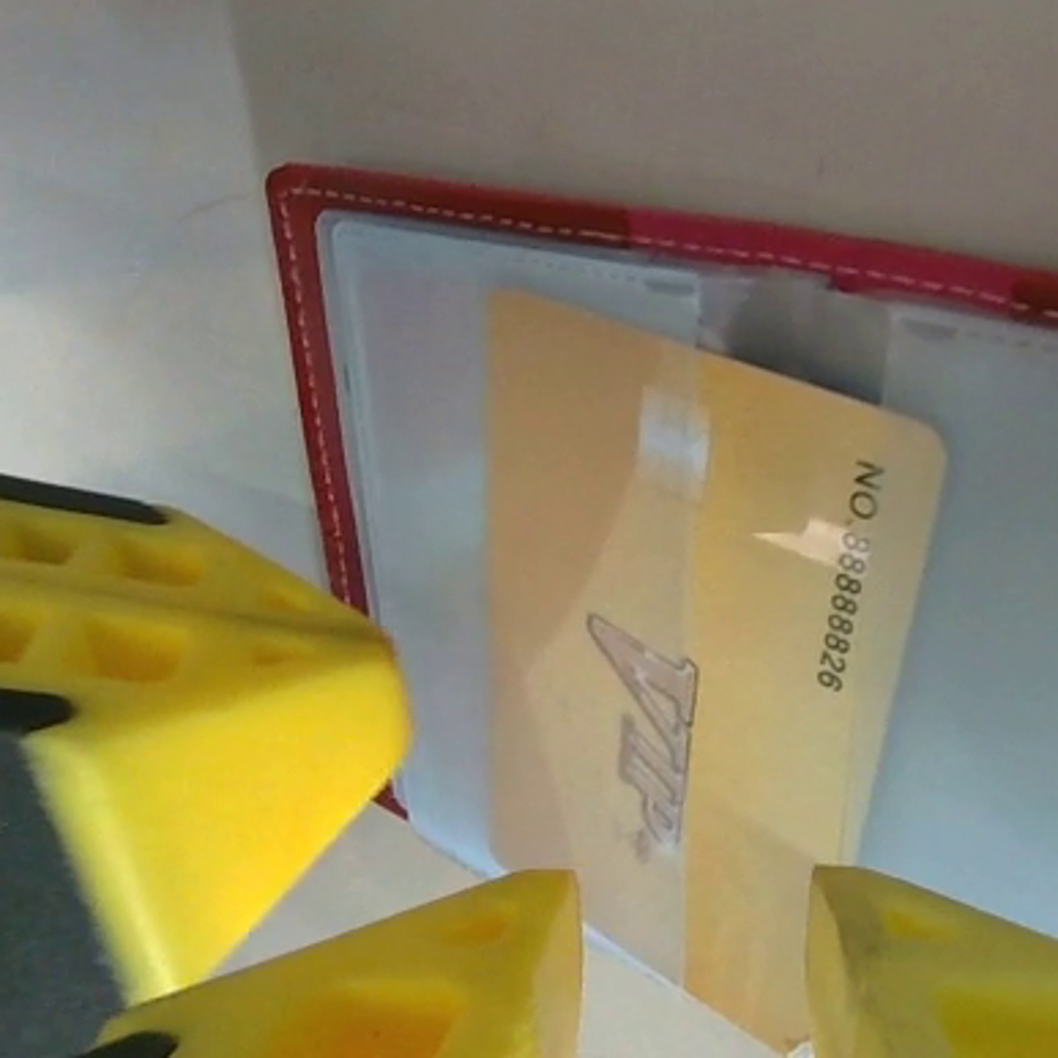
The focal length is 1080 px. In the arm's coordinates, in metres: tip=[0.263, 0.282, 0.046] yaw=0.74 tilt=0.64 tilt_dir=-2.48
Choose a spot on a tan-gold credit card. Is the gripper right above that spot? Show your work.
Tan-gold credit card: pixel (687, 676)
Spot straight below the gripper: (839, 782)
Gap right in the image ≈ -0.019 m
Gap up in the image ≈ 0.005 m
Image right, in the arm's axes = (cos(yaw), sin(yaw)) = (cos(0.74), sin(0.74)) = (0.738, 0.674)
Image up, in the arm's axes = (-sin(yaw), cos(yaw)) = (-0.674, 0.738)
Move = gap right × image right + gap up × image up = -0.019 × (0.738, 0.674) + 0.005 × (-0.674, 0.738) = (-0.017, -0.009) m
Target = tip + move = (0.263, 0.282) + (-0.017, -0.009) = (0.246, 0.273) m
Distance to move = √((-0.017)² + (-0.009)²) = 0.019 m
Lined up (within 0.02 m)? 0.019 < 0.02, so yes
